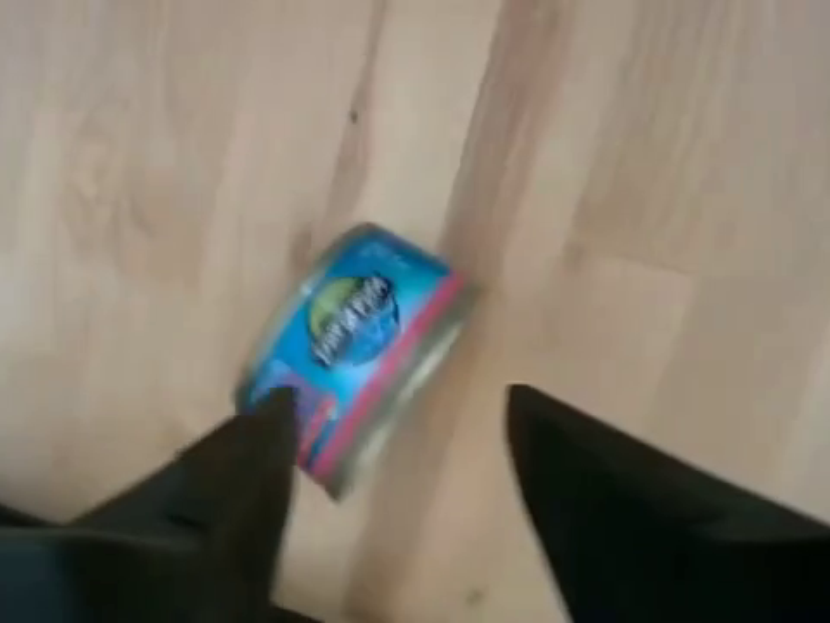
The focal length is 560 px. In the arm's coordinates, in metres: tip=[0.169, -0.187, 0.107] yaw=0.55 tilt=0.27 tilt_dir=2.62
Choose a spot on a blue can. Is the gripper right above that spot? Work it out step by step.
Blue can: at (353, 352)
Where the gripper would land: (403, 366)
Offset right in the image ≈ -0.014 m
Offset up in the image ≈ 0.004 m
Image right, in the arm's axes = (cos(yaw), sin(yaw)) = (cos(0.55), sin(0.55)) = (0.853, 0.523)
Image up, in the arm's axes = (-sin(yaw), cos(yaw)) = (-0.523, 0.853)
Move = offset right × image right + offset up × image up = -0.014 × (0.853, 0.523) + 0.004 × (-0.523, 0.853) = (-0.014, -0.004) m
Goal = tip + move = (0.169, -0.187) + (-0.014, -0.004) = (0.155, -0.191) m
Distance to move = √((-0.014)² + (-0.004)²) = 0.015 m
Lined up (within 0.02 m)? 0.015 < 0.02, so yes
